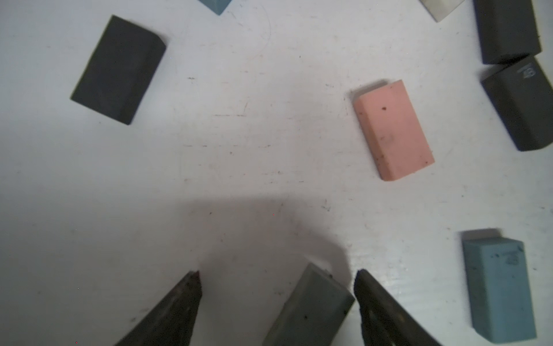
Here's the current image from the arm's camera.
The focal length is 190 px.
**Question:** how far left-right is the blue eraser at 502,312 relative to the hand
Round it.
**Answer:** Lining my fingers up with the blue eraser at 502,312 takes a sideways move of 0.11 m to the right.

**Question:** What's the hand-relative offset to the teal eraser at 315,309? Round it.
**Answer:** The displacement from the fingertips to the teal eraser at 315,309 in the end-effector frame is 0.02 m to the right, 0.01 m down and 0.01 m back.

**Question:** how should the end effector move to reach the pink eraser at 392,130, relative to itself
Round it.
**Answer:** In gripper coordinates, the offset from the fingertips to the pink eraser at 392,130 is 0.06 m to the right, 0.06 m up and 0.03 m forward.

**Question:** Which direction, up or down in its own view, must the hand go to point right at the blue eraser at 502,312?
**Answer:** Going by the hand-eye camera, the hand must shift toward the blue eraser at 502,312 down.

